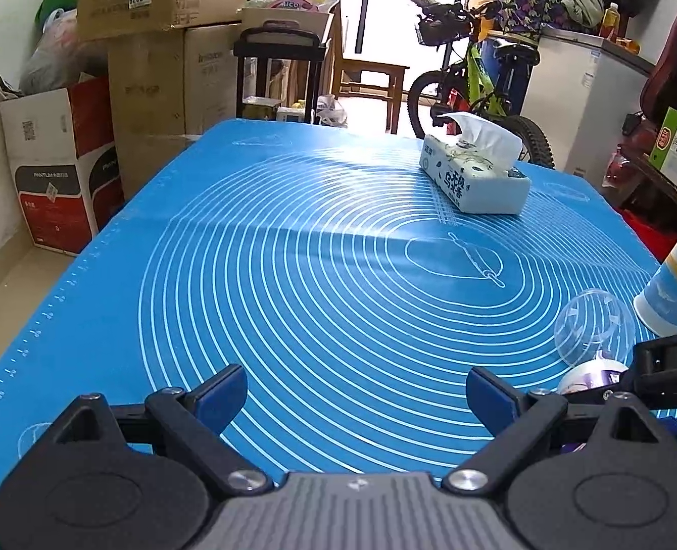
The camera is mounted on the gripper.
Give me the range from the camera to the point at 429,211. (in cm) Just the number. 39.8
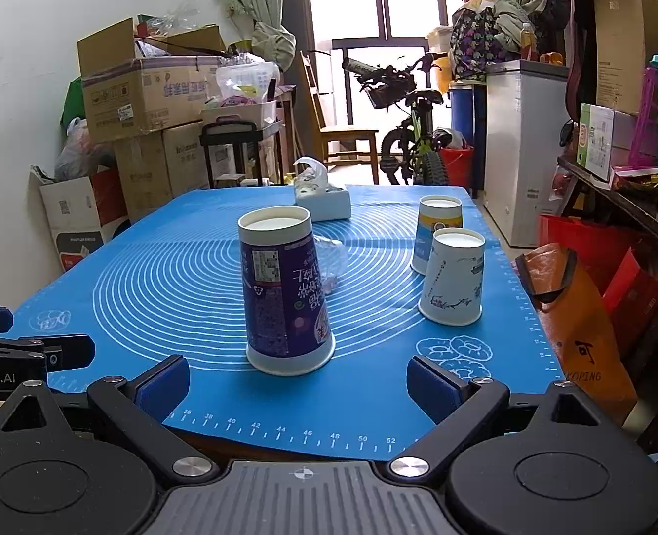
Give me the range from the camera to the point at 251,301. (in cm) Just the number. 27.8
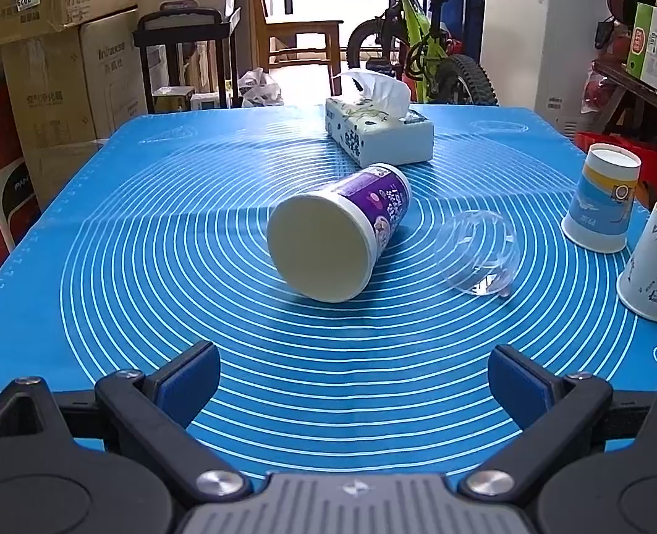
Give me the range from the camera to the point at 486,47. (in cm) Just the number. 177.6
